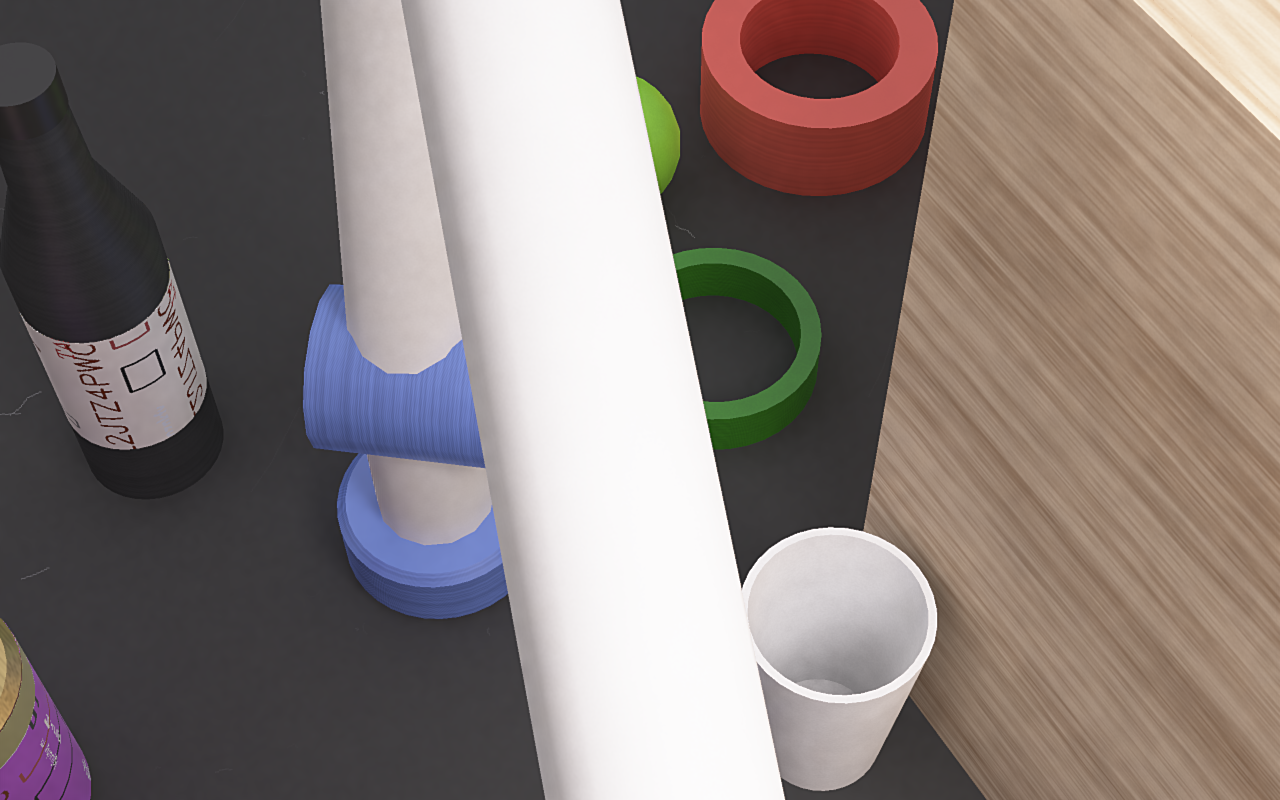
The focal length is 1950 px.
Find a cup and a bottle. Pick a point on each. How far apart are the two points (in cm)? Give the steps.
Cup: at (836, 644), depth ≈ 76.8 cm
Bottle: at (98, 295), depth ≈ 73.0 cm
Offset across the image ≈ 31.0 cm
Depth offset = 76.8 − 73.0 = 3.8 cm
Straight-line distance = √(offset across the image² + depth offset²) = √(31.0² + 3.8²) = 31.2 cm
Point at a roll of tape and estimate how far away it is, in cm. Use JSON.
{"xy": [810, 129], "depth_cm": 89.9}
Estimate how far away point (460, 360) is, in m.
0.701
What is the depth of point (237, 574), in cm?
82.3
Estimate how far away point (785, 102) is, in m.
0.907
